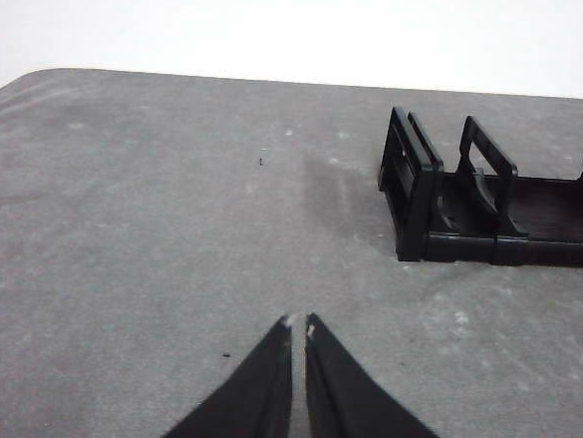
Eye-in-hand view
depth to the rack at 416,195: 31 cm.
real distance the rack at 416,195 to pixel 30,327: 26 cm.
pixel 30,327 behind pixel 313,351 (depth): 17 cm.
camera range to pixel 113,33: 68 cm.
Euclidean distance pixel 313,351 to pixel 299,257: 24 cm.
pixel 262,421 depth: 8 cm.
